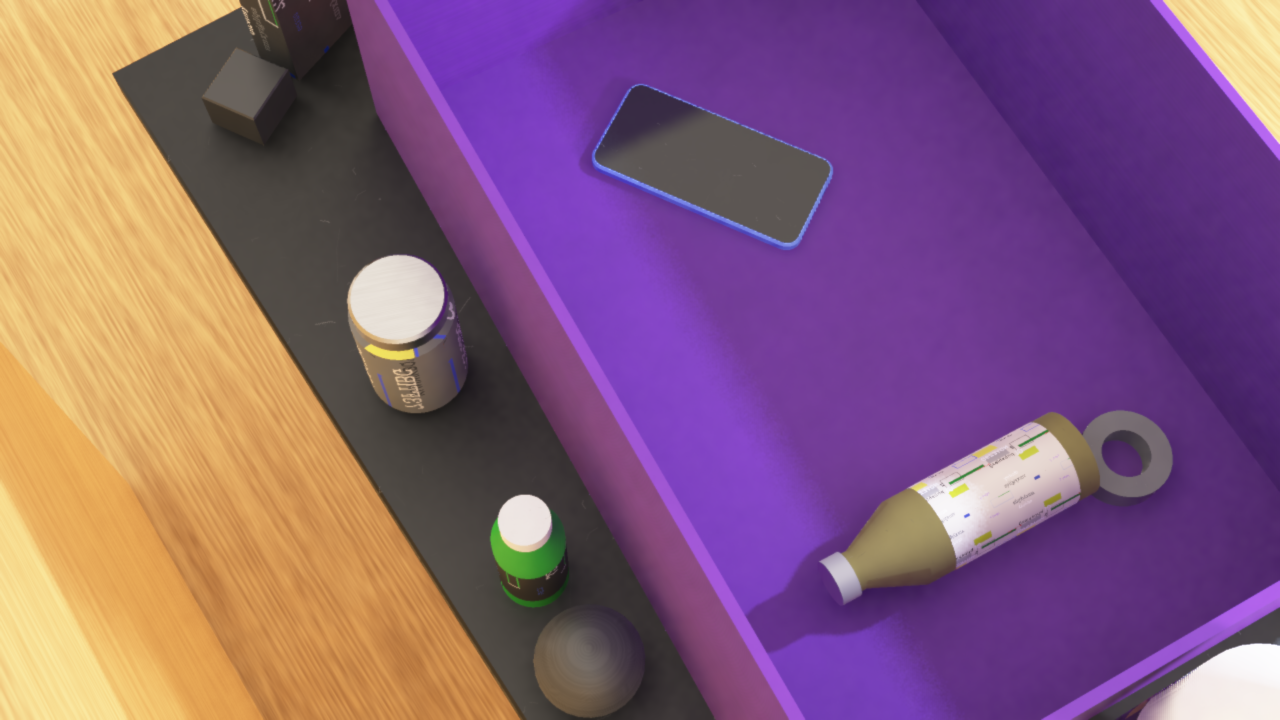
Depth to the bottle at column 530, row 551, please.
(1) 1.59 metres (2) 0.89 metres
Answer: 2
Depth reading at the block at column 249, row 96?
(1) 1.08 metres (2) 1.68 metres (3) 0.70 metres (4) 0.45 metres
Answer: 1
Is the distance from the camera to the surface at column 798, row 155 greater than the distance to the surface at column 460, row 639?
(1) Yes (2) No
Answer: 2
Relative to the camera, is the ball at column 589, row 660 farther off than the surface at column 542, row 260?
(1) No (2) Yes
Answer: 1
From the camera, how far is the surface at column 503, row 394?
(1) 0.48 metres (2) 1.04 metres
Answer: 2
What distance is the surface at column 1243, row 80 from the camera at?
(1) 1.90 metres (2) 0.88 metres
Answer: 1
